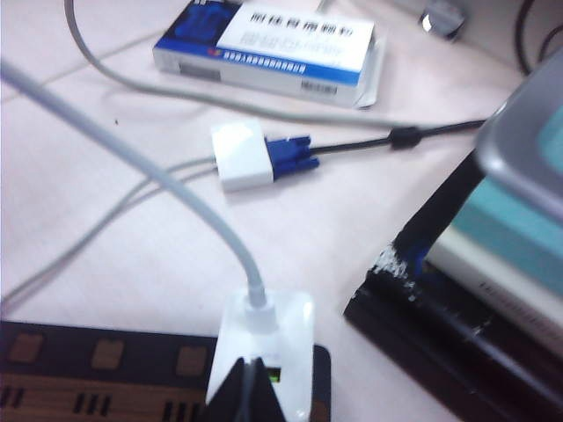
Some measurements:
Determine whether the spot at (473, 267) or the spot at (440, 176) is closer to the camera.
=> spot at (473, 267)
How far into the scene is the spot at (172, 293), counting from the camera? Measure in meters.
=> 0.25
Give the 3D distance separating the spot at (149, 246) and the spot at (172, 293). Measure in meters.
=> 0.04
How far off is the spot at (520, 323) from whoever took this picture? Measure in meters.
=> 0.19
What's the range from the camera to the spot at (183, 390)? Measure in meters.
=> 0.19
the camera and the spot at (149, 246) more than 0.4 m apart? Reply YES or NO.
=> NO.
Checking: how far is the spot at (520, 323) from the spot at (183, 390)? Measure in meters.
=> 0.16
Given 0.54 m, is the spot at (109, 301) nearer the camera than that? Reply YES or NO.
=> YES.
